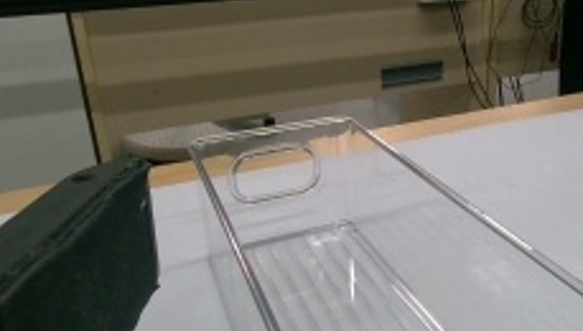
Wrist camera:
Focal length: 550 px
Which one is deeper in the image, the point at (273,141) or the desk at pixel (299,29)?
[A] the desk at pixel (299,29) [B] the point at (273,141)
[A] the desk at pixel (299,29)
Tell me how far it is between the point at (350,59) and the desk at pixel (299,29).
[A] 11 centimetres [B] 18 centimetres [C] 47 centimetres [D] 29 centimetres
[B] 18 centimetres
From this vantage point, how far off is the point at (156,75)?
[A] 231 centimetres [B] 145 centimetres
[B] 145 centimetres
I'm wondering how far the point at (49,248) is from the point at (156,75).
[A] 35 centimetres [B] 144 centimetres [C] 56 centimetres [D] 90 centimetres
[B] 144 centimetres
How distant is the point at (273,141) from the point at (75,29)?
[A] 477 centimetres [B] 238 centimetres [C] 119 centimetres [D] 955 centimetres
[C] 119 centimetres
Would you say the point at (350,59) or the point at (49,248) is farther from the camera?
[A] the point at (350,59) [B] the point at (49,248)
[A] the point at (350,59)
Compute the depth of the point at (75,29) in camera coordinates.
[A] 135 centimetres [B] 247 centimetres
[A] 135 centimetres
